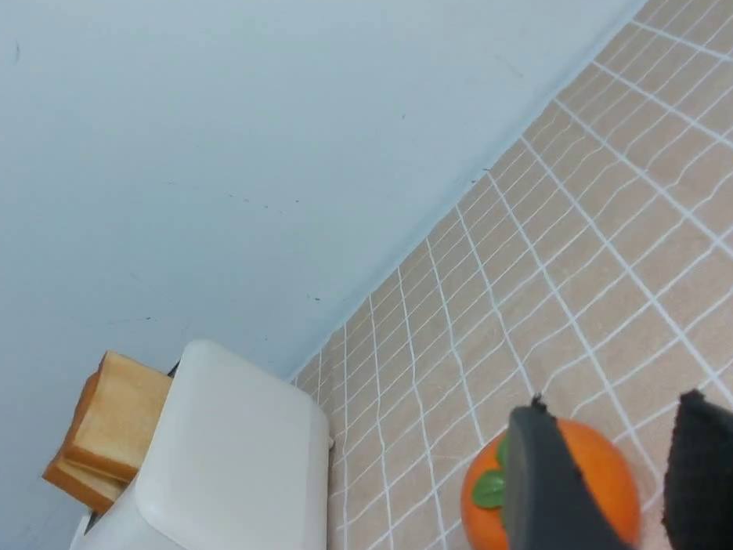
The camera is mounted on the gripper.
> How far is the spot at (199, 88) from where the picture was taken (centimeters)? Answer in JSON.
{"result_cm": 75.6}
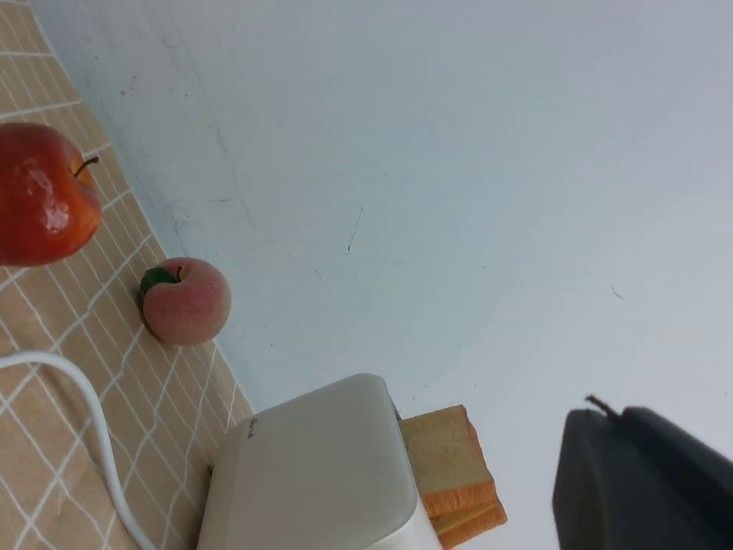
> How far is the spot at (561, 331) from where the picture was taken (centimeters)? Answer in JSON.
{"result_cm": 79.7}
